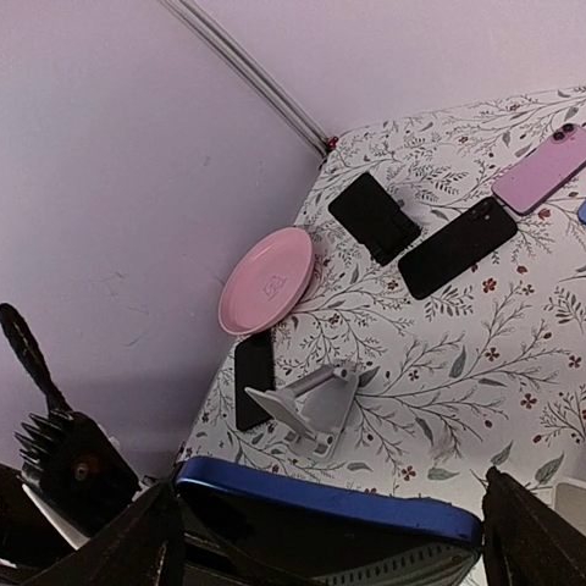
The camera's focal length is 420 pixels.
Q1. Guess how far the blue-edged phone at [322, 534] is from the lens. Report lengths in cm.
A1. about 8.0 cm

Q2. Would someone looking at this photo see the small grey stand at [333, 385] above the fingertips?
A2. yes

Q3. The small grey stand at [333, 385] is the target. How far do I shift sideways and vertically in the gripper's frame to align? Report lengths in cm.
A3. right: 0.9 cm, down: 21.9 cm

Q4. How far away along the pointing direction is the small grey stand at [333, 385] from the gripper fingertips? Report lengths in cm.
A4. about 32.7 cm

